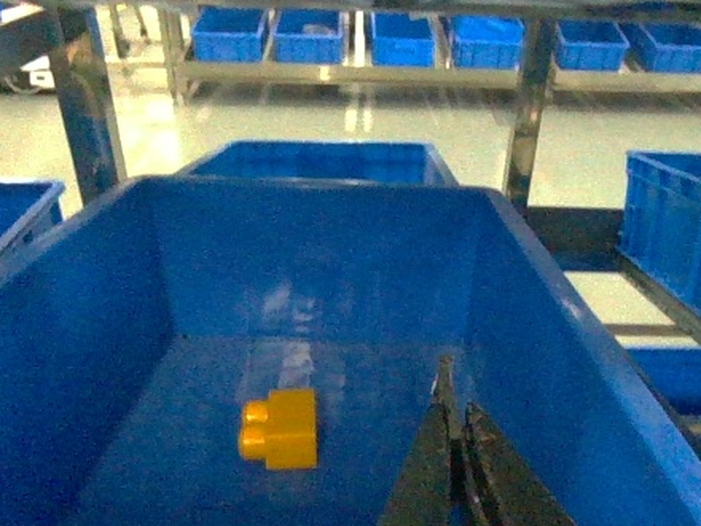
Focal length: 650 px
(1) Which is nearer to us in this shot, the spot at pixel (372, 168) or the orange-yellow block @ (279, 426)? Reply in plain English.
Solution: The nearer one is the orange-yellow block @ (279, 426).
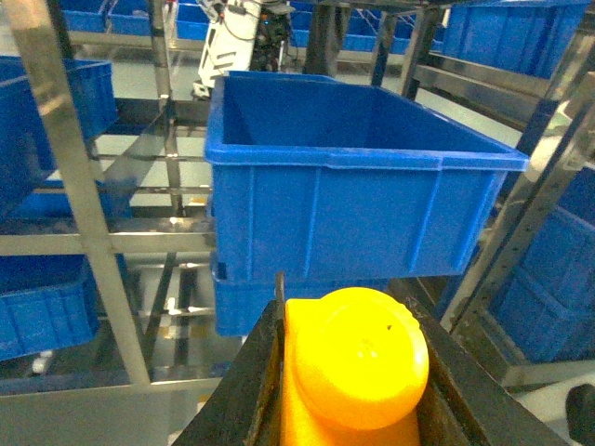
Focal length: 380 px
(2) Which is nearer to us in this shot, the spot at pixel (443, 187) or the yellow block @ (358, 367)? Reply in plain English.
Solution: The nearer one is the yellow block @ (358, 367).
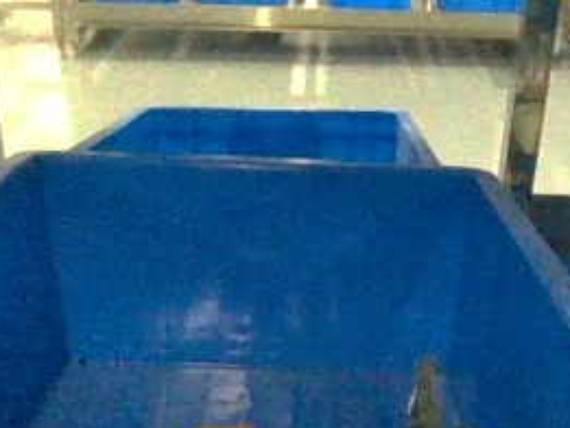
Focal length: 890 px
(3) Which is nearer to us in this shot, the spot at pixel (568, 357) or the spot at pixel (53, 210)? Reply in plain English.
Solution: The nearer one is the spot at pixel (568, 357).
